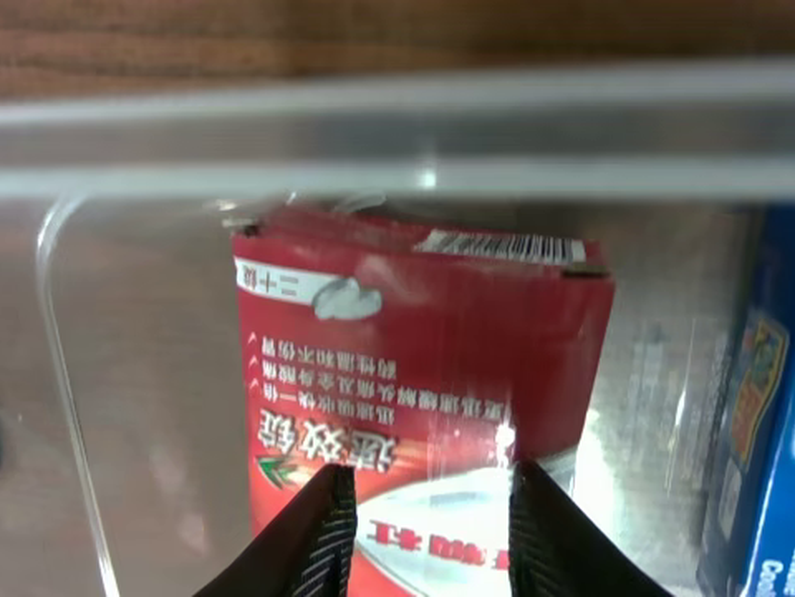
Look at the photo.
Assuming the gripper stays put, which way should the container at (62, 204) be moved to align with it? Choose left or right.
A: right
B: left

A

Will the fingertips go beyond the container at (62, 204) if the gripper is pushed forward 14 cm?
A: Yes
B: No

A

